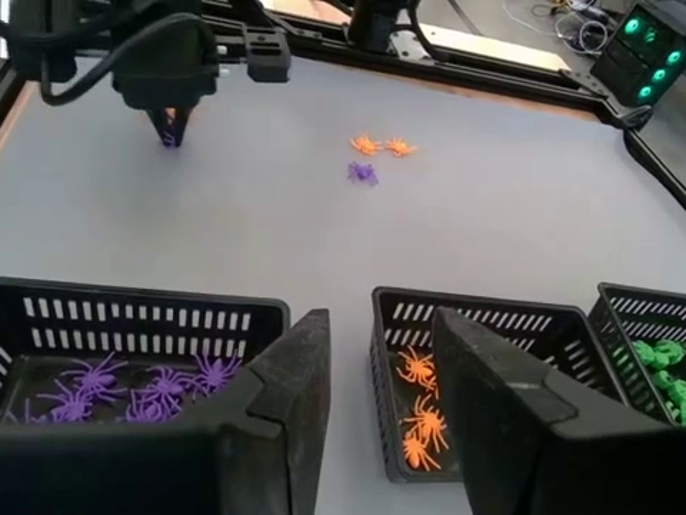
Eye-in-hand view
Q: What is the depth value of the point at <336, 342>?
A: Close to 32 centimeters.
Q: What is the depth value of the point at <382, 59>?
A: Close to 59 centimeters.
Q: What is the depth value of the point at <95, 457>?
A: Close to 3 centimeters.
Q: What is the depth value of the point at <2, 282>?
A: Close to 23 centimeters.
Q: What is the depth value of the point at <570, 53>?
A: Close to 347 centimeters.
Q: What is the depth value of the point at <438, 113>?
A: Close to 57 centimeters.
